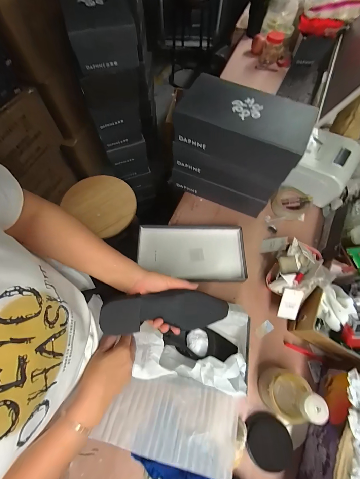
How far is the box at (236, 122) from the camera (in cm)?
55.6
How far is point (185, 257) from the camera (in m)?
0.639
